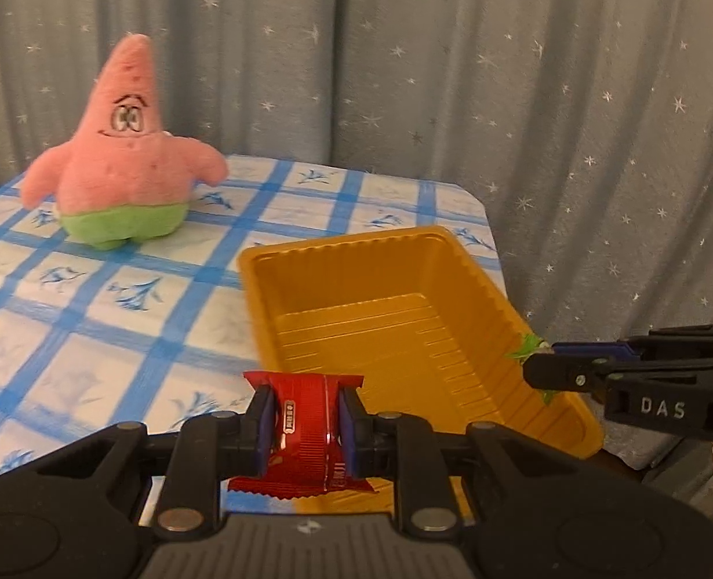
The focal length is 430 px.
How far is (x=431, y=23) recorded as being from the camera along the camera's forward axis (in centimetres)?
60.2

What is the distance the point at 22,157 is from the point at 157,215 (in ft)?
2.32

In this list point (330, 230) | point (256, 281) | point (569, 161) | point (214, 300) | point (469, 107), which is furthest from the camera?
point (569, 161)

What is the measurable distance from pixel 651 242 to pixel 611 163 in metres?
0.18

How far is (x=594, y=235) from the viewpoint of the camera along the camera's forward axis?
807 millimetres

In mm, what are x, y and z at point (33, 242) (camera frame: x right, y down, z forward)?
(-424, -64, 455)

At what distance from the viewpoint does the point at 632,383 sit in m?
0.14

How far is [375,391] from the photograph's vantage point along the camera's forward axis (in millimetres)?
358

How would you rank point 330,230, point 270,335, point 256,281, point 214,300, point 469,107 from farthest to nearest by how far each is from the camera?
point 469,107 → point 330,230 → point 214,300 → point 256,281 → point 270,335

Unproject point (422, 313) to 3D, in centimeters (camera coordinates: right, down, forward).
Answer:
(6.7, 2.5, 43.8)

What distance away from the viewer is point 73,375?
32.3 cm

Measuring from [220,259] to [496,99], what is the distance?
0.51 metres

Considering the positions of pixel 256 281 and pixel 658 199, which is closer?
pixel 256 281

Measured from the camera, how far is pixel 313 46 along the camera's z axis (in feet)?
1.89

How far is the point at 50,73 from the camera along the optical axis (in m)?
0.65

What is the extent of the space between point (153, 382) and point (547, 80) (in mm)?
715

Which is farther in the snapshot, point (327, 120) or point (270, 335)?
point (327, 120)

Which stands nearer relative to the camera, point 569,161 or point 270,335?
point 270,335

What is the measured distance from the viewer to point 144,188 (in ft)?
1.35

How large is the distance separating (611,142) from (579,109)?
0.09m

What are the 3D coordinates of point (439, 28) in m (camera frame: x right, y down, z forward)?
(0.145, -0.420, 0.603)

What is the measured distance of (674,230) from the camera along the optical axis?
683mm

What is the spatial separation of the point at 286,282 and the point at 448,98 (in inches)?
17.88
